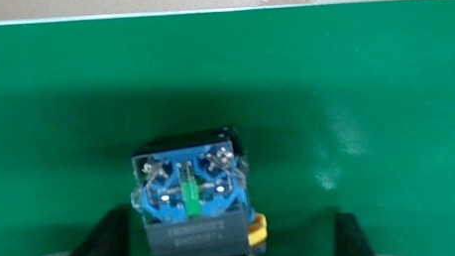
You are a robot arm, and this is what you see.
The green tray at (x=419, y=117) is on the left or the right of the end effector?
Hmm, right.

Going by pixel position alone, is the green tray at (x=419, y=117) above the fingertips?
Yes.

